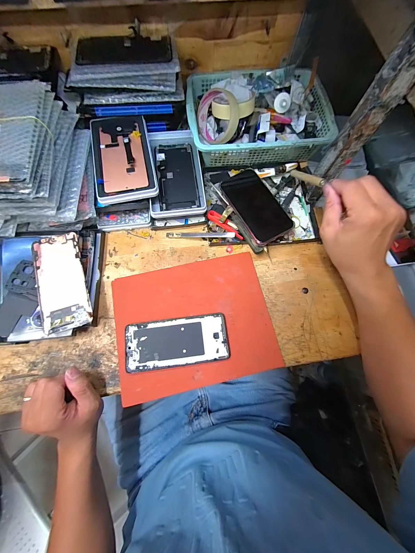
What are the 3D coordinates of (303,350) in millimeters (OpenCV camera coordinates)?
(156, 120, 346)

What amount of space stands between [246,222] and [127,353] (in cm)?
28.8

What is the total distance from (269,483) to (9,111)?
22.94 inches

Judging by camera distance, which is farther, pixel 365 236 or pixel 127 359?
pixel 127 359

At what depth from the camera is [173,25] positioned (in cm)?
35.3

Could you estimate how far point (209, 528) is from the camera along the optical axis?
244mm

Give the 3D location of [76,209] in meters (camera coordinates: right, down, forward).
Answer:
(-0.210, -0.108, 0.343)

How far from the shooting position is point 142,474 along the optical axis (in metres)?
0.399

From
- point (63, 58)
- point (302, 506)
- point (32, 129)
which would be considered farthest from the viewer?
point (63, 58)

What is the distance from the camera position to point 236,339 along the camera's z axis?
342 mm

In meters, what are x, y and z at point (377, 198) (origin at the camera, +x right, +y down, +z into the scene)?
(0.193, -0.088, 0.243)

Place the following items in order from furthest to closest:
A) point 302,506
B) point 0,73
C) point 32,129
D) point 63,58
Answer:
point 63,58, point 0,73, point 32,129, point 302,506

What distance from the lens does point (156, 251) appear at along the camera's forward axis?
394 mm

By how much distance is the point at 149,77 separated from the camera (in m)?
0.335

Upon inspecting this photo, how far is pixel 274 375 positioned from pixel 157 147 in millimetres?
536

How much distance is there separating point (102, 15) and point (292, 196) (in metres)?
0.422

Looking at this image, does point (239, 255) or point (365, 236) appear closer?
point (365, 236)

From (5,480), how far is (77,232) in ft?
2.043

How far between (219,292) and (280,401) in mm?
299

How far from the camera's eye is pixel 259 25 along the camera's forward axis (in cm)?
36.0

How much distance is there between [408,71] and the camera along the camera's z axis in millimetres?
222

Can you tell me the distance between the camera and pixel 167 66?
0.333m

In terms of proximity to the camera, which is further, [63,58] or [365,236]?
[63,58]
